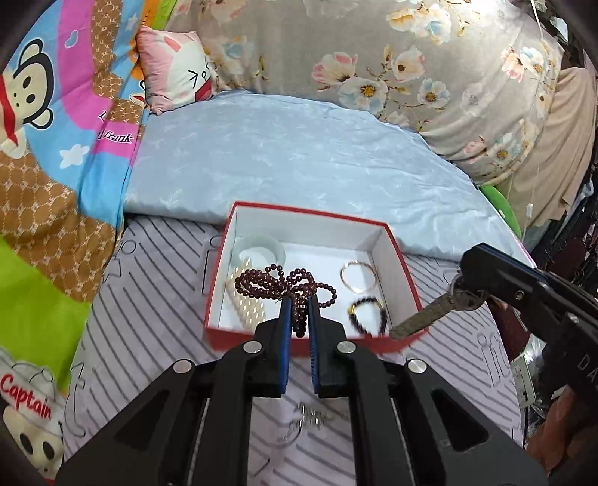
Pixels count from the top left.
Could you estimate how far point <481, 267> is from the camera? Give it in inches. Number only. 3.5
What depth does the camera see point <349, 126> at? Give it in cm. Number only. 80.9
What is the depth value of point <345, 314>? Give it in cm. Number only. 28.2
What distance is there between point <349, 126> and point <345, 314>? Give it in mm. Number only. 774
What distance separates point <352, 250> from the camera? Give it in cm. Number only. 37.1
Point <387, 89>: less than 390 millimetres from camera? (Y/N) N
